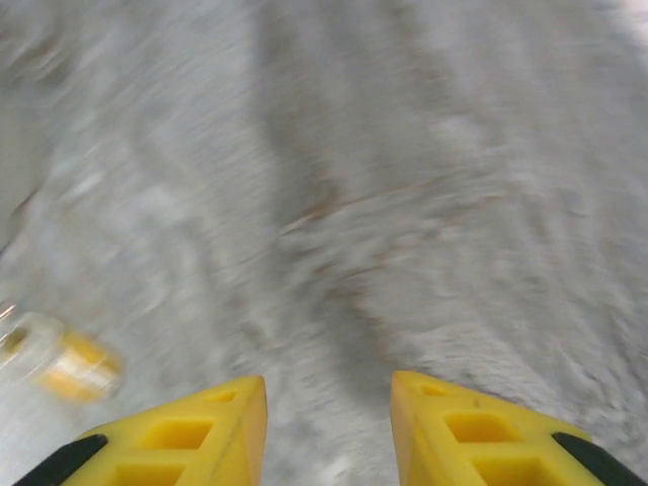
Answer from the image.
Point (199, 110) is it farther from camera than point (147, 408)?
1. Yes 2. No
1
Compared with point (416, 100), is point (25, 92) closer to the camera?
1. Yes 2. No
1
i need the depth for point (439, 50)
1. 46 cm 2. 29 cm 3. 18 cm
2
